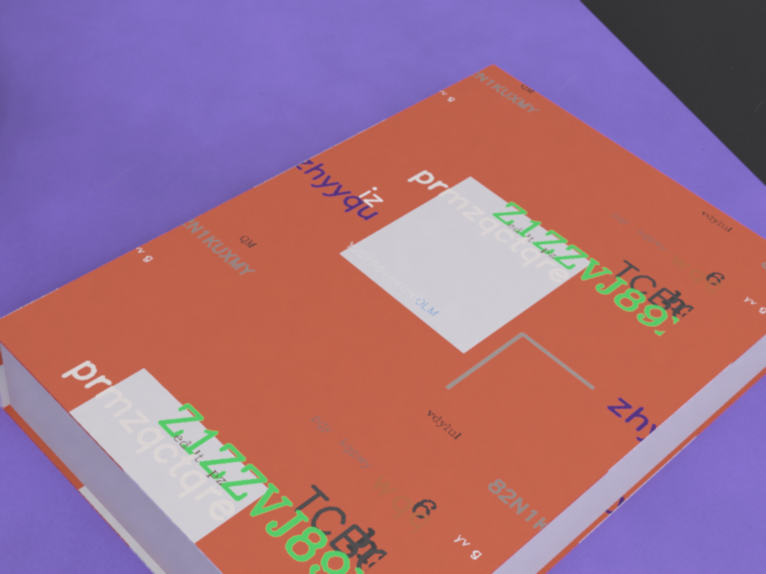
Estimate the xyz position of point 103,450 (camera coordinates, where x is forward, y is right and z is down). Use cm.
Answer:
(29.2, -6.9, 4.0)

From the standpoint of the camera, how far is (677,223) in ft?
1.206

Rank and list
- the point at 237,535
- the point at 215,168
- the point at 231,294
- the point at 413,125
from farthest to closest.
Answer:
the point at 215,168 > the point at 413,125 > the point at 231,294 > the point at 237,535

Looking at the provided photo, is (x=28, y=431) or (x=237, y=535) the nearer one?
(x=237, y=535)

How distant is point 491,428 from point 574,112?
19.5cm

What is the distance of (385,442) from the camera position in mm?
296

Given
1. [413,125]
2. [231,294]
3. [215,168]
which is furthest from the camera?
[215,168]

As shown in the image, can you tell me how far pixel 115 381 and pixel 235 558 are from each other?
0.060 m

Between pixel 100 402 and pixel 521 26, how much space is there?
278 mm

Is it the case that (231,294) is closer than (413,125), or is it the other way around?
(231,294)

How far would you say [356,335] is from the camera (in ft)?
1.050

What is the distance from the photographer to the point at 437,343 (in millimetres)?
321

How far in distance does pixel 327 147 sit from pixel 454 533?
0.617 feet

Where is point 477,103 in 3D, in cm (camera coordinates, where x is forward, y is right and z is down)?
(40.0, 3.2, -6.2)

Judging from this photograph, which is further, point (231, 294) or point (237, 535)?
point (231, 294)

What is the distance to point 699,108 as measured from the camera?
5.258 feet

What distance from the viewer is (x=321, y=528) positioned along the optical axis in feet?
0.906

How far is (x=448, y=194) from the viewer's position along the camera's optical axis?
365 millimetres

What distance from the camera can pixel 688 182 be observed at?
17.22 inches

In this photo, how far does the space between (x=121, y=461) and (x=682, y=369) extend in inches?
5.94

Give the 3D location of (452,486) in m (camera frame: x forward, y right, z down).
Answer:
(0.289, 0.017, 0.048)

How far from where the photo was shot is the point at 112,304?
1.044ft
